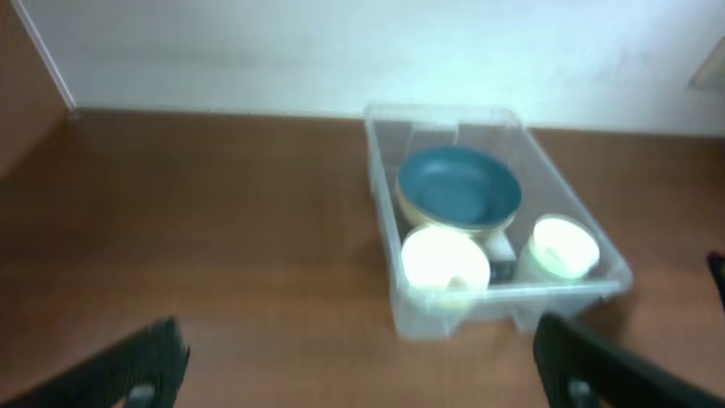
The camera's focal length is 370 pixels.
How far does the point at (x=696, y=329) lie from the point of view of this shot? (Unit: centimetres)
About 53.8 cm
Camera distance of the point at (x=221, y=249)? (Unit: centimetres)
About 56.2 cm
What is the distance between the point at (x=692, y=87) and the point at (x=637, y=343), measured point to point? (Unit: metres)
About 0.686 m
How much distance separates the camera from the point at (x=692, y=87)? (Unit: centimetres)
About 84.3 cm
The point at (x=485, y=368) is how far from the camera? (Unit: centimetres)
About 46.7 cm
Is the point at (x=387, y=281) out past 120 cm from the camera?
No
